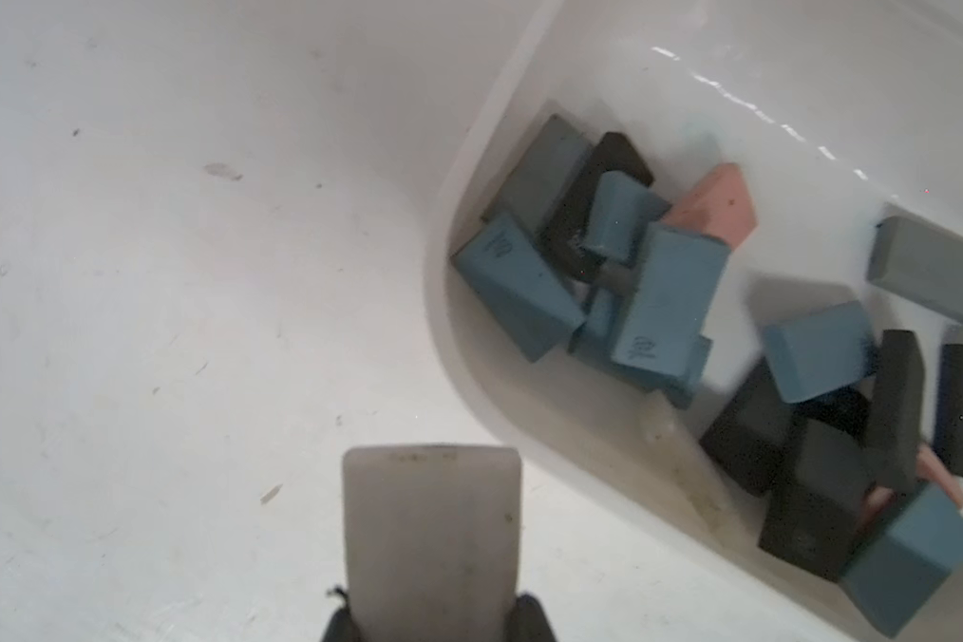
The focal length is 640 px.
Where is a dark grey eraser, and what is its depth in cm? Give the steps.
Position in the image: (931, 266)
Edge pixels: (922, 305), (952, 235)
Size in the image = √((952 - 922)² + (305 - 235)²) = 76 px
Physical size ≈ 2.8 cm
Distance from the camera = focal length · physical size / size in the image = 640 · 2.8 / 76 = 23.6 cm
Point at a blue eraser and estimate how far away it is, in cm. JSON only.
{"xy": [817, 349], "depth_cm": 21.5}
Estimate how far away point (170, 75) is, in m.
0.232
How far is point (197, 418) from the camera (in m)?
0.218
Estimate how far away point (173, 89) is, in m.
0.232
